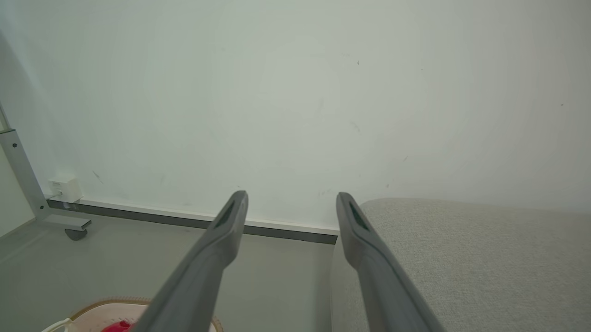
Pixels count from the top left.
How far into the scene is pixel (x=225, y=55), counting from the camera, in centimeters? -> ~59.4 cm.
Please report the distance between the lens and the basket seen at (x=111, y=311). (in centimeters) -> ~43.1 cm.
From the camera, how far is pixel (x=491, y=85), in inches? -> ~21.6 in.
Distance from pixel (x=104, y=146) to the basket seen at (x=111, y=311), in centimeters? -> ~58.5 cm.
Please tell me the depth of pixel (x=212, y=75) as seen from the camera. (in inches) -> ~24.4 in.
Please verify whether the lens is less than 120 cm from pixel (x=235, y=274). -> Yes.
